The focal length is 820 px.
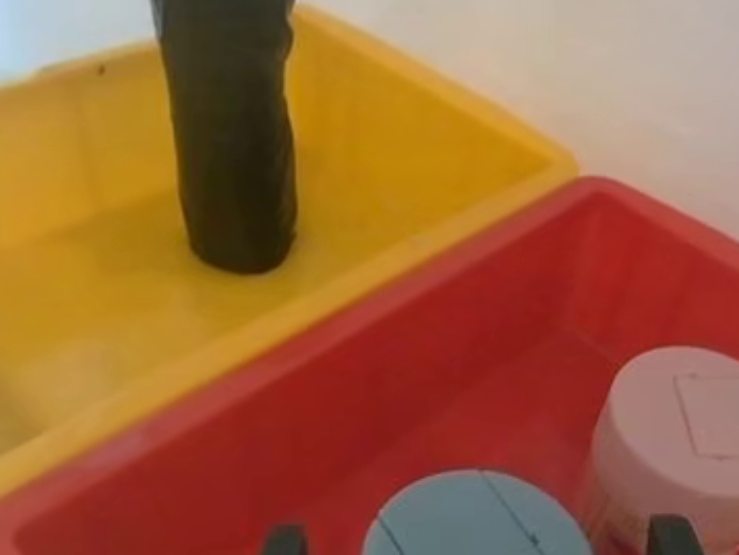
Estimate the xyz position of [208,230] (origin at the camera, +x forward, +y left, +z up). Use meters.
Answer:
(0.345, 0.066, 0.018)

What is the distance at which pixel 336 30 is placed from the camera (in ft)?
1.294

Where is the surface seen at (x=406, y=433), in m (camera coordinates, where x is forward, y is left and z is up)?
(0.288, -0.013, -0.056)

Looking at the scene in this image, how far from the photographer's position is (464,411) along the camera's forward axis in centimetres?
30.0

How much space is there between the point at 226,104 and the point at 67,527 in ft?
0.542

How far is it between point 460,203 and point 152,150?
0.462 feet

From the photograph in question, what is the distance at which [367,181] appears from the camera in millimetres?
403

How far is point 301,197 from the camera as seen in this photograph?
0.401 meters

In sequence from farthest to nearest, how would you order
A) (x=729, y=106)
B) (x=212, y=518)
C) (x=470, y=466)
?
(x=729, y=106), (x=470, y=466), (x=212, y=518)

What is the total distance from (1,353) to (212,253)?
90 millimetres

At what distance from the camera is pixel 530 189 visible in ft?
0.992

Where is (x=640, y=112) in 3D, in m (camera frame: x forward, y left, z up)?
(0.379, -0.127, 0.077)

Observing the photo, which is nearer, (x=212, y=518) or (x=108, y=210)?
(x=212, y=518)

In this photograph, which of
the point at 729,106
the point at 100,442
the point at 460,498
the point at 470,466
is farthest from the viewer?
the point at 729,106

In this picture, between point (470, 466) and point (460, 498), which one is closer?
point (460, 498)

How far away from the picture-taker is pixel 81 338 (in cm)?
32.7

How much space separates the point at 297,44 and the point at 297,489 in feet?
0.770

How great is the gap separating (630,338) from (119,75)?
23.7 cm

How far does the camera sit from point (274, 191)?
0.335m

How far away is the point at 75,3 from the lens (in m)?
0.558

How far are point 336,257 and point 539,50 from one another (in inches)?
5.91

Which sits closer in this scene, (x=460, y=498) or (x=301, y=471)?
(x=460, y=498)

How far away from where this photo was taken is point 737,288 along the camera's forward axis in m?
0.272
